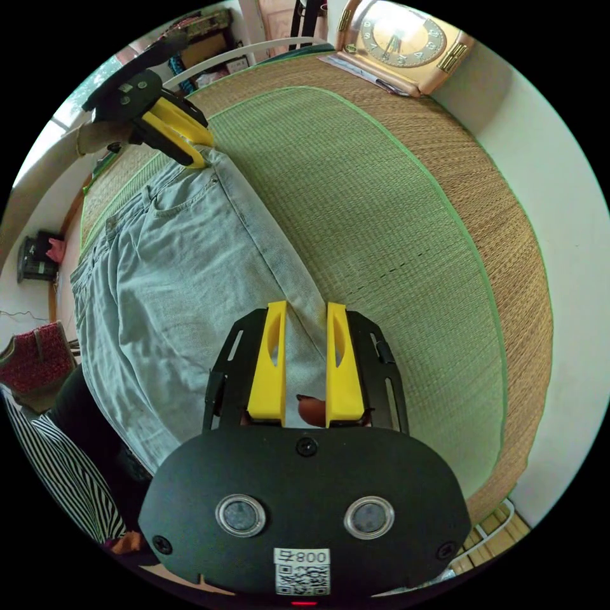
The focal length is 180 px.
Q1. What distance is there between point 323,182 and point 192,356? (Unit: centimetres)
A1. 27.7 centimeters

Q2. What distance is there between point 155,285 and point 212,269? (Unit: centimetres)
A2. 9.9 centimeters

Q3. What distance is there between point 246,298 and point 155,237? (Unit: centimetres)
A3. 18.1 centimeters

Q4. How far does point 323,182 lie from the point of view of this shot? (Unit: centimetres)
A4. 19.3 centimeters

Q5. Say the depth of point 155,285. (Unit: centimetres)
A5. 19.2 centimeters

Q6. How far off is point 212,269 from whoever took this picture? (Unit: centimetres)
A6. 19.0 centimeters

